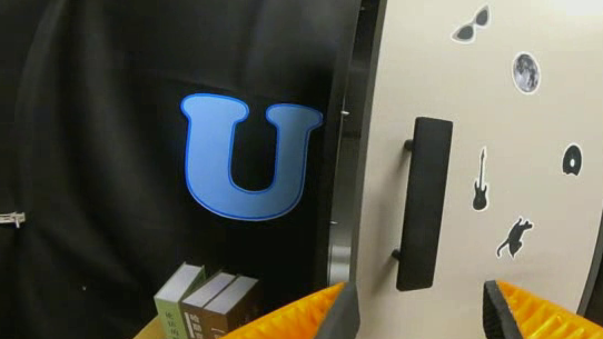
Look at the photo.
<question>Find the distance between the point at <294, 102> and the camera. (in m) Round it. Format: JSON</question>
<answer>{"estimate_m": 0.80}</answer>
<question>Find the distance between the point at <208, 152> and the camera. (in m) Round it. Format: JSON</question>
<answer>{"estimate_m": 0.80}</answer>
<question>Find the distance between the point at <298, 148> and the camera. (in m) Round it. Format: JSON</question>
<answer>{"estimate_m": 0.81}</answer>
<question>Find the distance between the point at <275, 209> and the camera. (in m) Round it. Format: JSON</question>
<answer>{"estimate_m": 0.82}</answer>
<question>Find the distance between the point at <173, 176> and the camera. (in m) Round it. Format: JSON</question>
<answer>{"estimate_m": 0.79}</answer>
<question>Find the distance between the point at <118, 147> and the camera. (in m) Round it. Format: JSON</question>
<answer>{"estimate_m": 0.78}</answer>
